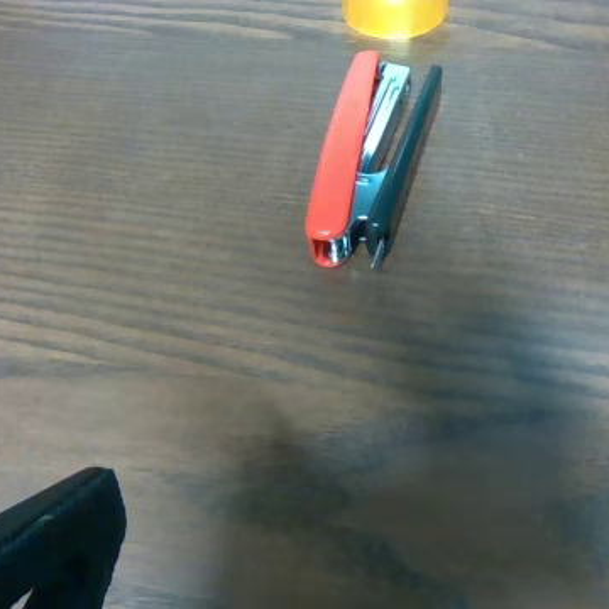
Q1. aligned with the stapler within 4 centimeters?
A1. Yes

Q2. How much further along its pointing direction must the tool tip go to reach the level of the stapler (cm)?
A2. 13.2 centimeters

